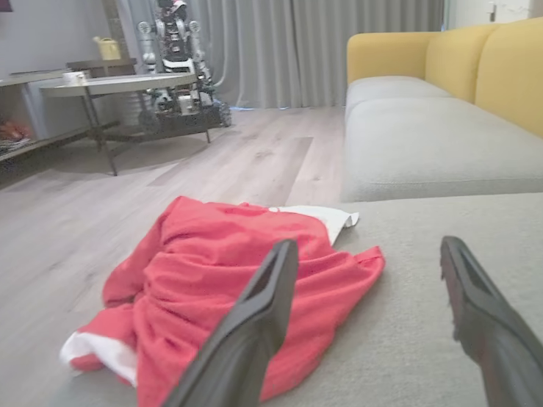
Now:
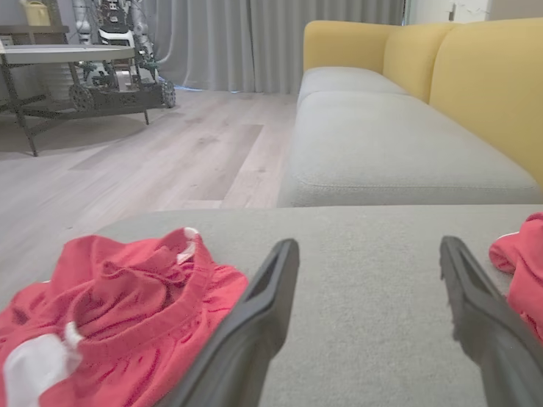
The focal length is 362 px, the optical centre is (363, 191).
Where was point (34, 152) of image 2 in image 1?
[114, 172]
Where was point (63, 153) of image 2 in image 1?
[139, 171]
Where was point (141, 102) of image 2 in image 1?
[201, 123]
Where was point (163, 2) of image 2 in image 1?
[216, 30]
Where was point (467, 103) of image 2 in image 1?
[515, 100]
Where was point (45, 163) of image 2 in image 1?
[124, 181]
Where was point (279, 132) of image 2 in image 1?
[329, 143]
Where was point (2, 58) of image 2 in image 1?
[86, 90]
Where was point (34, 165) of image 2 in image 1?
[115, 184]
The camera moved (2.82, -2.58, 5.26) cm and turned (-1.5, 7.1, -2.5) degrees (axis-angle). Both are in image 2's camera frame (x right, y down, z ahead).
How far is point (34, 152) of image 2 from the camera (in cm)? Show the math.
Match in image 1: (114, 172)
Lens distortion: too large to triangulate
Estimated depth ≈ 167.4 cm
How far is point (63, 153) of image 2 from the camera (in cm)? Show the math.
Match in image 1: (139, 171)
Lens distortion: too large to triangulate
Estimated depth ≈ 174.1 cm
